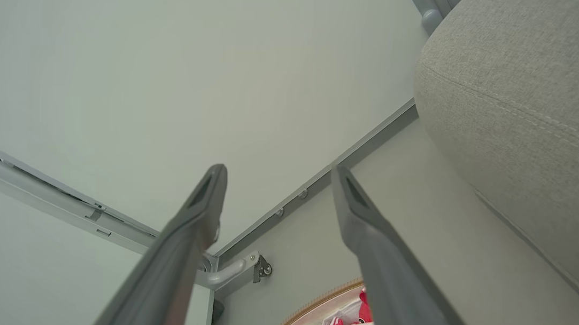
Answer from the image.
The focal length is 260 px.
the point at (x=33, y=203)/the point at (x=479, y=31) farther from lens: The point at (x=33, y=203).
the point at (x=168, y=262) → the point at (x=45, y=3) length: 68.1 cm.
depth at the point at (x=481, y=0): 29.7 cm.
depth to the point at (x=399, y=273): 6.9 cm.
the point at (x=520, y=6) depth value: 25.1 cm.
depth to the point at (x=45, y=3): 44.9 cm.
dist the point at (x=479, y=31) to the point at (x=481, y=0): 5.1 cm.
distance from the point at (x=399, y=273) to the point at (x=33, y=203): 83.7 cm.
